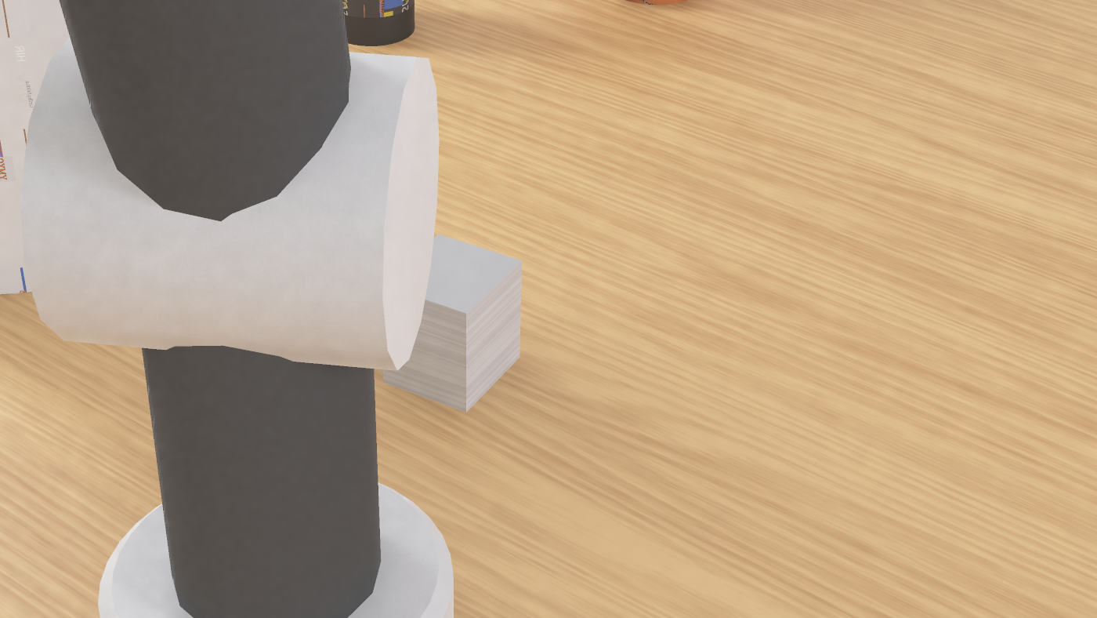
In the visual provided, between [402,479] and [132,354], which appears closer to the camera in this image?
[402,479]

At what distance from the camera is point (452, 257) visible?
1.927ft

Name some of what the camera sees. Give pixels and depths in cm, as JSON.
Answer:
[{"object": "block", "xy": [464, 325], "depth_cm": 56.3}]

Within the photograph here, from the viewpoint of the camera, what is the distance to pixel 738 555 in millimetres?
526

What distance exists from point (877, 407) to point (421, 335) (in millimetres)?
162

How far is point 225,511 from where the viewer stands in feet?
1.372

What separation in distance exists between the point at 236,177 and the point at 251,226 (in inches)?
0.51

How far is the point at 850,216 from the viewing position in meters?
0.700

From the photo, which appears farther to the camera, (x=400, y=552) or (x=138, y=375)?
(x=138, y=375)

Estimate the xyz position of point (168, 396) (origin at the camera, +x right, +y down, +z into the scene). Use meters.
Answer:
(-0.092, 0.021, 0.406)

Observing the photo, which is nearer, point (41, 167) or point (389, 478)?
point (41, 167)

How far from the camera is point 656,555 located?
0.525m

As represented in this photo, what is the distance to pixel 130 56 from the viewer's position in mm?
329

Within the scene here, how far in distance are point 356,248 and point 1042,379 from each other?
33.3cm

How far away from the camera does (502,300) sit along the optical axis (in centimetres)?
58.3

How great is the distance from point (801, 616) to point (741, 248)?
0.680 ft

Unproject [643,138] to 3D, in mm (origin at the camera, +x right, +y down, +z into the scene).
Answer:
(42, -76, 751)

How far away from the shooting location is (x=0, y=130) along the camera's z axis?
0.596m
